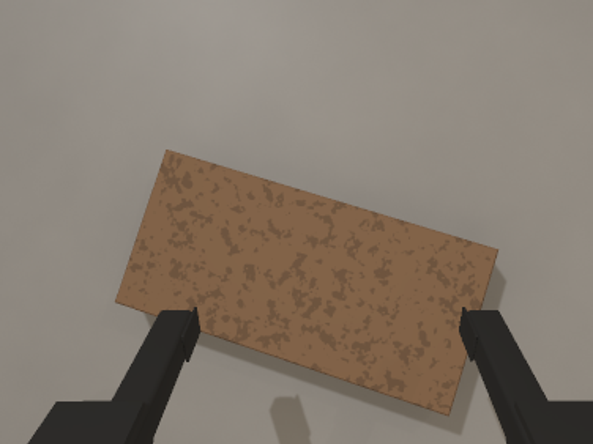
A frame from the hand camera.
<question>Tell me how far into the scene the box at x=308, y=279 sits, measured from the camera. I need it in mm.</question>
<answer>The box at x=308, y=279 sits about 183 mm away.</answer>
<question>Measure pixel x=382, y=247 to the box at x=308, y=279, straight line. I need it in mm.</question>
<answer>About 32 mm.</answer>
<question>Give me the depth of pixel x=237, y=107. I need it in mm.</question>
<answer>Around 217 mm.</answer>
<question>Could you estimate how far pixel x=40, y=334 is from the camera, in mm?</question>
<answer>220 mm, roughly.</answer>
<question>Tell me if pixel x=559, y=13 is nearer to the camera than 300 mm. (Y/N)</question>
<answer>Y</answer>
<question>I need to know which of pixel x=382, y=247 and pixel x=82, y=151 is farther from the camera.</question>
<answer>Farther: pixel x=82, y=151</answer>
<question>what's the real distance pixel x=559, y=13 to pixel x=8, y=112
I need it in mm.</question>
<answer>They're about 263 mm apart.</answer>
